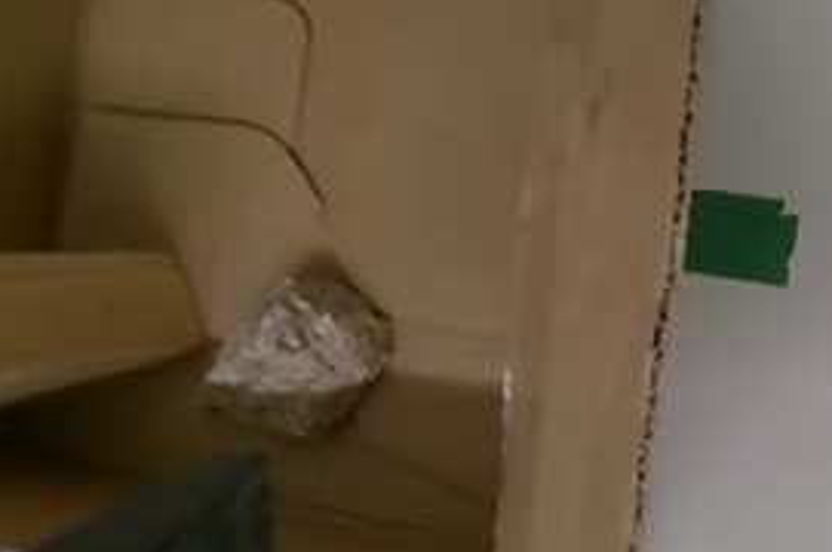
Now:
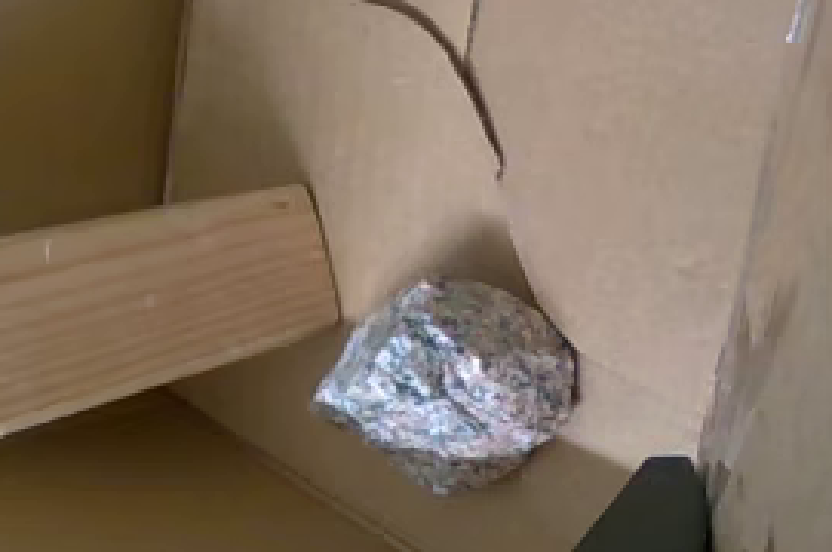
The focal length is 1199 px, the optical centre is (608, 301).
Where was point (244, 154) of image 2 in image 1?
[122, 236]
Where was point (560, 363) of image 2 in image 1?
[379, 323]
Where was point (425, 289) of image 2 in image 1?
[287, 282]
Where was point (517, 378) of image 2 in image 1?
[355, 329]
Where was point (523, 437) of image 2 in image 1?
[360, 373]
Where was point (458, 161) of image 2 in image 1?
[293, 210]
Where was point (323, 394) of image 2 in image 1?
[212, 375]
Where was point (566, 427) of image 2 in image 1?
[388, 365]
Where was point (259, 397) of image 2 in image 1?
[136, 425]
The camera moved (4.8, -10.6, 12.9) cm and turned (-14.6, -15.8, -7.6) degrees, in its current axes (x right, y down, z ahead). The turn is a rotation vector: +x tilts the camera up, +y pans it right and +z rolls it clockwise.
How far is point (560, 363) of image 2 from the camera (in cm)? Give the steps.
In image 1: (379, 323)
Lens distortion: small
Without the rotation = (379, 323) rotated by (14.6, 15.8, 7.6) degrees = (732, 4)
Shift in y = 4 − 363 = -359 px
Pixels from centre = 4 − 301 = -297 px
Depth = (focal length × move down − pixels from centre × move ahead) ÷ shift = (1199 × (-10.6) − (-297) × 12.9) ÷ (-359) = (-12709.4 − (-3831.3)) ÷ (-359) = -8878.1 ÷ (-359) = 24.7 cm
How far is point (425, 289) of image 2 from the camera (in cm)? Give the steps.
In image 1: (287, 282)
Lens distortion: small
Without the rotation = (287, 282) rotated by (14.6, 15.8, 7.6) degrees = (646, -48)
Shift in y = -48 − 289 = -337 px
Pixels from centre = -48 − 301 = -349 px
Depth = (focal length × move down − pixels from centre × move ahead) ÷ shift = (1199 × (-10.6) − (-349) × 12.9) ÷ (-337) = (-12709.4 − (-4502.1)) ÷ (-337) = -8207.3 ÷ (-337) = 24.4 cm
